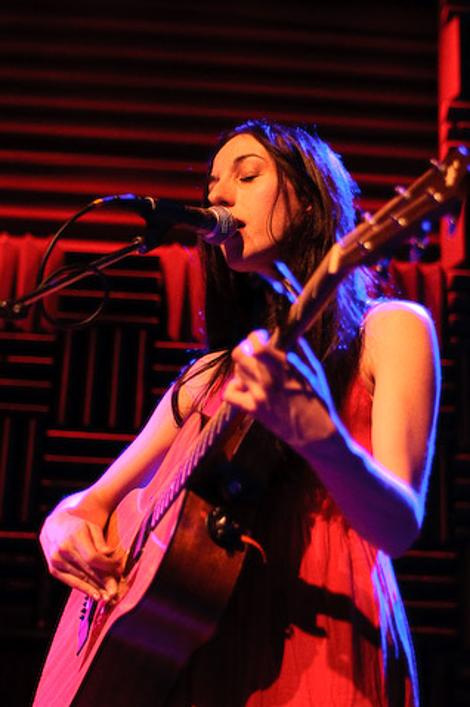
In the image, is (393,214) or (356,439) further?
(356,439)

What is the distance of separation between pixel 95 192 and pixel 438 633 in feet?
7.61

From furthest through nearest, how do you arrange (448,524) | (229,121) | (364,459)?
(229,121)
(448,524)
(364,459)

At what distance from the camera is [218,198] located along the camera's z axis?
6.78 feet

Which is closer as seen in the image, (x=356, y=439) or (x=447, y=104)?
(x=356, y=439)

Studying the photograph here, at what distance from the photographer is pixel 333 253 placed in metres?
1.34

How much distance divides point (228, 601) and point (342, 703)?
0.25m

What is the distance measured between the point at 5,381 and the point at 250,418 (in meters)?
2.28

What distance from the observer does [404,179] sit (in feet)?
13.8

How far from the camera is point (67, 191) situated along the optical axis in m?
4.16

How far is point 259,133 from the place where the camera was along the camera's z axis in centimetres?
218

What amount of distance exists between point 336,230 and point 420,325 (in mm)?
416

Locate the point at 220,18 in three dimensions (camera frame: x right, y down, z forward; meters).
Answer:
(-0.06, -1.55, 4.44)

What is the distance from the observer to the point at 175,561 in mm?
1546

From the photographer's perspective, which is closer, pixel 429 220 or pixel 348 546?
pixel 429 220

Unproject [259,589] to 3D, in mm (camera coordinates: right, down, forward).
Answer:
(43, 418, 1650)

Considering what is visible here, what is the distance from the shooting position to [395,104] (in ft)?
14.2

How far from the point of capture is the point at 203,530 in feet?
5.16

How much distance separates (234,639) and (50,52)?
3.39 m

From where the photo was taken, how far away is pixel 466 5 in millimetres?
4174

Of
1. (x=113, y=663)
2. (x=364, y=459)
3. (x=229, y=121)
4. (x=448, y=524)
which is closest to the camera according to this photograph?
(x=364, y=459)

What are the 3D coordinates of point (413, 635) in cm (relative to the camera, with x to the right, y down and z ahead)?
(66, 104, 343)

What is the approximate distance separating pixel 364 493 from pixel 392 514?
70 millimetres
